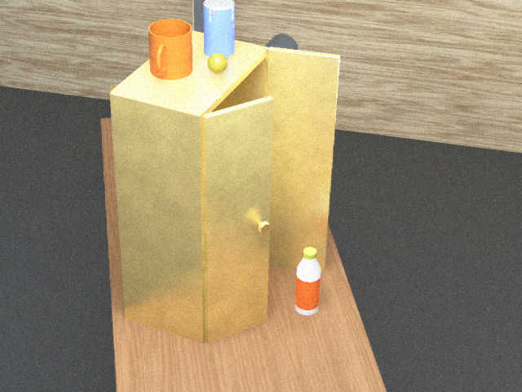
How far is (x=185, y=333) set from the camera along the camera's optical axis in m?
2.441

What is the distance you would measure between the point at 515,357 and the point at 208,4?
210.8 centimetres

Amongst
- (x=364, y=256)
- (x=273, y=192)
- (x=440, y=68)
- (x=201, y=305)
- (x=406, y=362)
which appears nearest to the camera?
(x=201, y=305)

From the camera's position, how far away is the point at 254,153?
2207 millimetres

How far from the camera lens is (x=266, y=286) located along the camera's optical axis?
2.435 meters

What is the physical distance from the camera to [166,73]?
2.208 m

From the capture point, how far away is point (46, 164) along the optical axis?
188.10 inches

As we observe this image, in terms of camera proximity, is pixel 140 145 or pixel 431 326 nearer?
pixel 140 145

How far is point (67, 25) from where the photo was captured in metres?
5.089

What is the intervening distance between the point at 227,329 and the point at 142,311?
0.203 meters

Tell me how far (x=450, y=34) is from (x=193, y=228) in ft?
8.983

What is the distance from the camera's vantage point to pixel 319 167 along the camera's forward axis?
2.484 m

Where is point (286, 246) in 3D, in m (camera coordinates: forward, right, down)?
(2.632, 0.064, 0.124)

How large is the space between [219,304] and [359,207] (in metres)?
2.235

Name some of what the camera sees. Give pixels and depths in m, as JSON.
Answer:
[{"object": "mug", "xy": [170, 49], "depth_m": 2.176}, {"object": "ball", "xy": [217, 63], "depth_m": 2.214}]

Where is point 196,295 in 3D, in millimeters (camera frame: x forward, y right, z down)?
(2360, -142, 220)

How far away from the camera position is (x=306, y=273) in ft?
8.059

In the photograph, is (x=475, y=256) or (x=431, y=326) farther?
(x=475, y=256)
